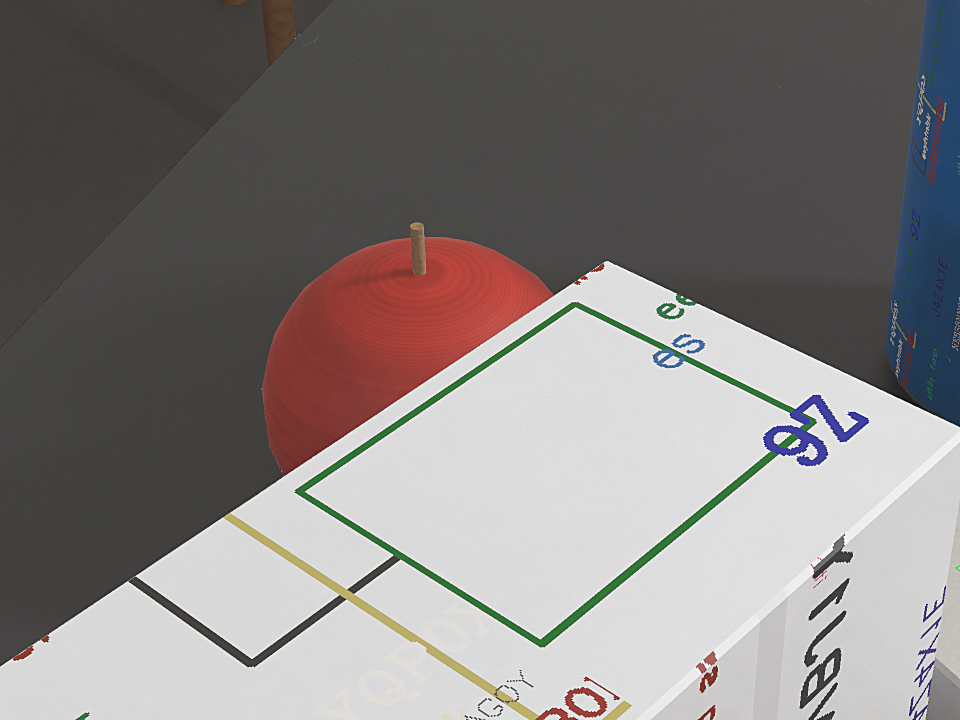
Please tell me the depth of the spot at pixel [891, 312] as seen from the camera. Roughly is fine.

Around 419 mm.

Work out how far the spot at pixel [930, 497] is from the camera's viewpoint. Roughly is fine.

Around 257 mm.

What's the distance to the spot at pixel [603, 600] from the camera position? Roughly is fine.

Around 234 mm.

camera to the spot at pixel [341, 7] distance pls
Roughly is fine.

Around 575 mm.

